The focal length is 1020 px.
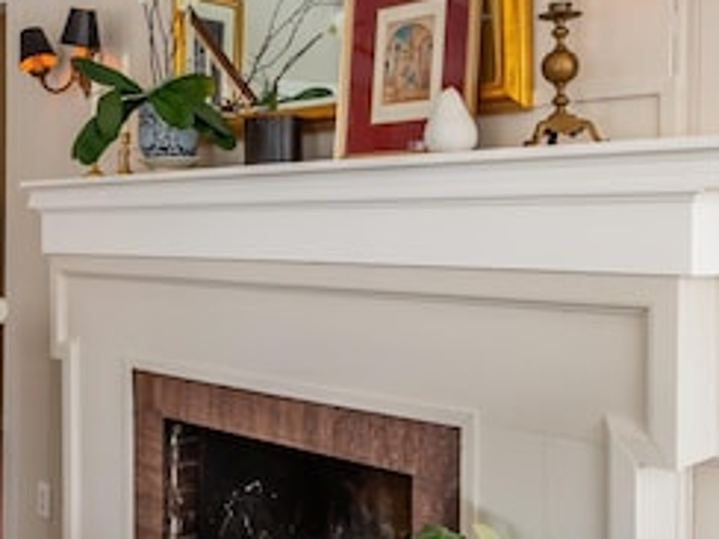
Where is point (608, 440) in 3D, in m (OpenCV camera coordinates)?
(0.41, 0.29, 1.78)

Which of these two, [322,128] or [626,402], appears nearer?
[626,402]

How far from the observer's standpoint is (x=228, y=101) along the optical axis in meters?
2.69

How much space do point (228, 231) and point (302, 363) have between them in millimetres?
355

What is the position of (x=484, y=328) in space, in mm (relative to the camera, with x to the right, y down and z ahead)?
(228, 110, 1958)

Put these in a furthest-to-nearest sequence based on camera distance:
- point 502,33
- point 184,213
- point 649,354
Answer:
point 184,213 → point 502,33 → point 649,354

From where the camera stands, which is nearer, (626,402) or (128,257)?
(626,402)

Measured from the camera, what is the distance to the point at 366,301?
2148mm

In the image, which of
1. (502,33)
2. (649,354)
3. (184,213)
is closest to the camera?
(649,354)

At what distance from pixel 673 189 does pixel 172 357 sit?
140 cm

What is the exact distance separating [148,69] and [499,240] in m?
1.51

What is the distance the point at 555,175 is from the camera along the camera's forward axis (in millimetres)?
1773

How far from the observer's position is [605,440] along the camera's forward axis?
1789 mm

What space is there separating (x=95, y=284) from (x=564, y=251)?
5.00ft

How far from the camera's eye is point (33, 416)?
3494mm

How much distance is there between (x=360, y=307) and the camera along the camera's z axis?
2163 millimetres

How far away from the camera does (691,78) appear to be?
6.09 feet

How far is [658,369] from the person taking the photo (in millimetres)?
1702

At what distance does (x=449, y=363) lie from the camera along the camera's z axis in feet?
6.62

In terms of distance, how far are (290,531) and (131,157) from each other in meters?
1.17

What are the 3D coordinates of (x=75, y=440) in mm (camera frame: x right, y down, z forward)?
(-836, 501, 2906)

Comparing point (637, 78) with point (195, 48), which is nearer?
point (637, 78)

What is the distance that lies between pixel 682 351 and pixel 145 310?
57.9 inches
